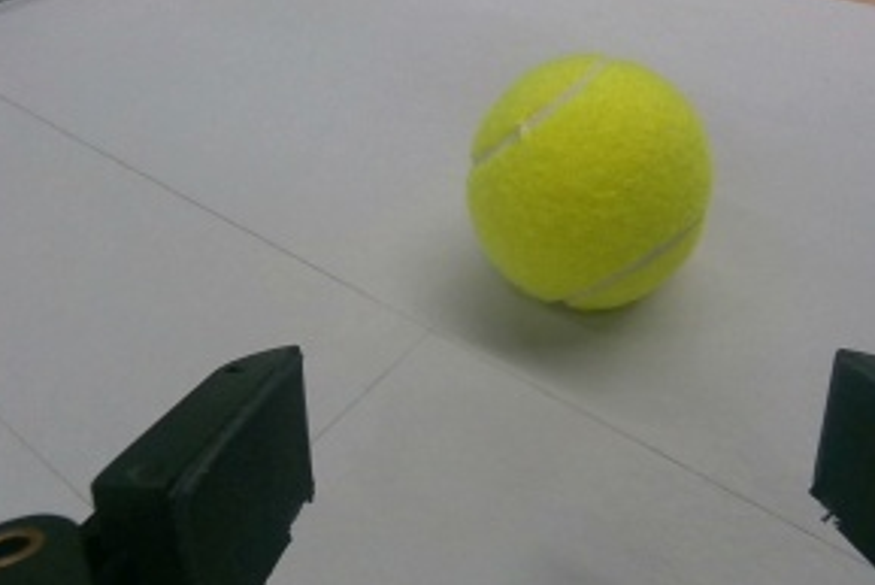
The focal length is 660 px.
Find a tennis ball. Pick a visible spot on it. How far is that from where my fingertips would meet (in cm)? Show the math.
Where the fingertips would meet: pixel (553, 389), depth ≈ 11.2 cm
Tennis ball: pixel (588, 183), depth ≈ 15.4 cm
Ahead = object depth - fingertip depth = 15.4 - 11.2 = 4.2 cm
Right of the fingertips ≈ 1.2 cm
Down from the fingertips ≈ -4.6 cm
Total distance = sqrt(ahead^2 + right^2 + down^2) = sqrt(4.2^2 + 1.2^2 + (-4.6)^2) = 6.3 cm
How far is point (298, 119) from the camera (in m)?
0.28
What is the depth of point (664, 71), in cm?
29.4
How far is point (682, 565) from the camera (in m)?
0.15
